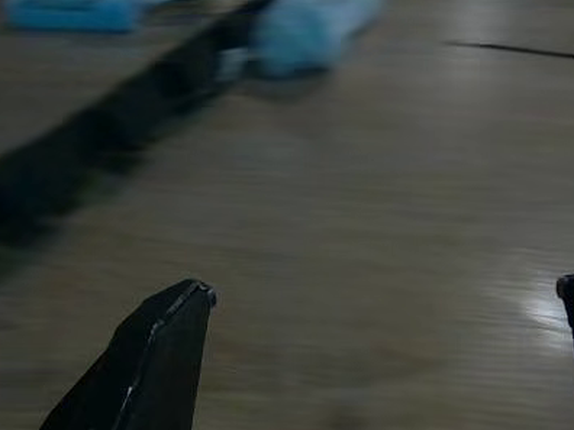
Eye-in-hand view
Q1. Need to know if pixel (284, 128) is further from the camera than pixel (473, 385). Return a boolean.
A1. true

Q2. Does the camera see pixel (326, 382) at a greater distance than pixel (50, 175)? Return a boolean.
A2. false

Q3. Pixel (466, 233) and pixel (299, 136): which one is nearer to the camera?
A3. pixel (466, 233)

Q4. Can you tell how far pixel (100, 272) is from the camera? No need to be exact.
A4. 227 millimeters

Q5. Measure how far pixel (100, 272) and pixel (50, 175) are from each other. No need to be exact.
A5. 60 millimeters

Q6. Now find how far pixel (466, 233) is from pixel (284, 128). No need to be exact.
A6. 116 millimeters

